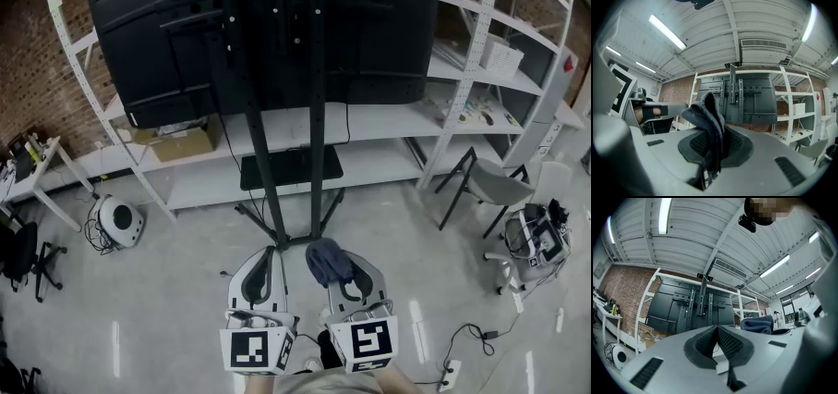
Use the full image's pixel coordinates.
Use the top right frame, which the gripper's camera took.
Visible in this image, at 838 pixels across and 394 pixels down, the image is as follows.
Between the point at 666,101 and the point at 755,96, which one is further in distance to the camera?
the point at 666,101

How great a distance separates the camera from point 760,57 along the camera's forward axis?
1.151m

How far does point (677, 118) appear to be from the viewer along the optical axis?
2.117 meters

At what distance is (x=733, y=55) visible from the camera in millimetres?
1642

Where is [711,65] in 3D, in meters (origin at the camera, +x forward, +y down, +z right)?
(2.313, -1.356, -0.245)

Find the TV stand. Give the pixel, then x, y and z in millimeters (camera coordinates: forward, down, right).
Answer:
[736,97], at (673, 9, 244)

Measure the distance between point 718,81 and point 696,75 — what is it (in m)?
0.786

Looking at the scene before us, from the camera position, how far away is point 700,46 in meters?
1.463

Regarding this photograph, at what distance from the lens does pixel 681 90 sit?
2.658 metres

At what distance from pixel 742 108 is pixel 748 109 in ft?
0.442

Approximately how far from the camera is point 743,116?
1.937 feet

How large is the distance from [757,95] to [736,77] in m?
0.373

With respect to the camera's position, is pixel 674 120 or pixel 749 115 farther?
pixel 674 120

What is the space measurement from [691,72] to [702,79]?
1.785 m

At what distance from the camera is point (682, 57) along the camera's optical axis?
1.912 m

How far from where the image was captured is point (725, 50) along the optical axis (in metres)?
1.529

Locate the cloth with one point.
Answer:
(707, 118)

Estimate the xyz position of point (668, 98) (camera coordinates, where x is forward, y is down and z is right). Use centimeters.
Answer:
(307.8, 9.5, -307.5)

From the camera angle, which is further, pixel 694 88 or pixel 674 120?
pixel 674 120
